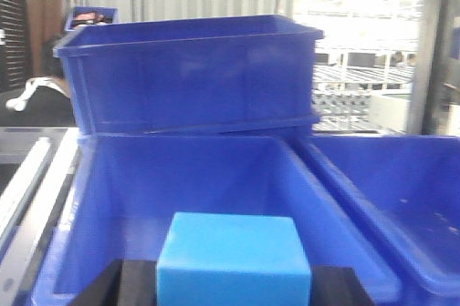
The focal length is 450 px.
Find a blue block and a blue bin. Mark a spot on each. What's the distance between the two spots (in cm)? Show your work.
Blue block: pixel (234, 272), depth ≈ 10.2 cm
Blue bin: pixel (235, 73), depth ≈ 80.4 cm
Gap in the image plane ≈ 24.3 cm
Depth gap = 80.4 - 10.2 = 70.2 cm
Distance = √(gap in the image plane² + depth gap²) = √(24.3² + 70.2²) = 74.3 cm
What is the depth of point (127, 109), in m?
0.807
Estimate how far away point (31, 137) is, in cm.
121.6
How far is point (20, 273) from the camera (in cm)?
66.1
